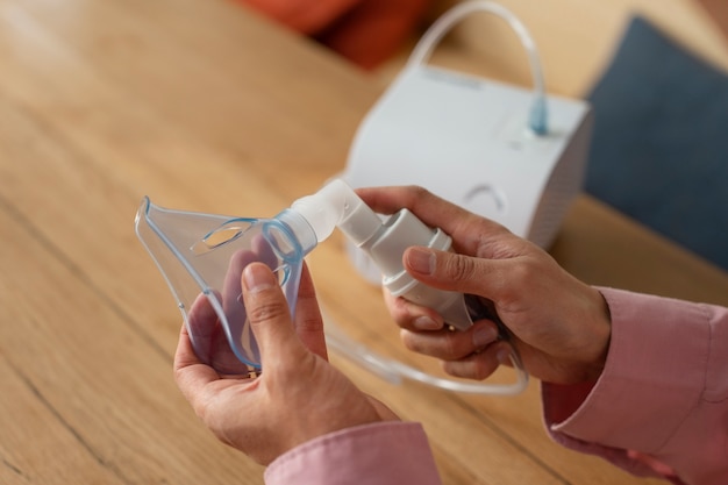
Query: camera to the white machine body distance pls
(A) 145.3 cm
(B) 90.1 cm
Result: B
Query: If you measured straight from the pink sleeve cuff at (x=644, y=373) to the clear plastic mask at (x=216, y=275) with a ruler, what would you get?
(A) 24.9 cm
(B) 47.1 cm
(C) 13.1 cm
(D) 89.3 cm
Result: A
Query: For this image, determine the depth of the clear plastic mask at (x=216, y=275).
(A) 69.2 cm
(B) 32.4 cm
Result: A
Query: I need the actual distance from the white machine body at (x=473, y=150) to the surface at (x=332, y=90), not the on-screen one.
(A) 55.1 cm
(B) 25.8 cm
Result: B
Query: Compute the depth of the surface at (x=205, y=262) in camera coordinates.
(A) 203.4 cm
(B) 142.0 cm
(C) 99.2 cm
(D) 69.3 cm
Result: D
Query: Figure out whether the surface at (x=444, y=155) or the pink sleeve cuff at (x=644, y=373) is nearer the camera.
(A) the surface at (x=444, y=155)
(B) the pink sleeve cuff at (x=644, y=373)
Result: B
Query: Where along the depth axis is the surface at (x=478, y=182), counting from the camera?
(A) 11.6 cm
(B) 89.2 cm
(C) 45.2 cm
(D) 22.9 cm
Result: B
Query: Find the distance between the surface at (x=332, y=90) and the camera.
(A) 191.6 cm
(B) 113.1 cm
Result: B
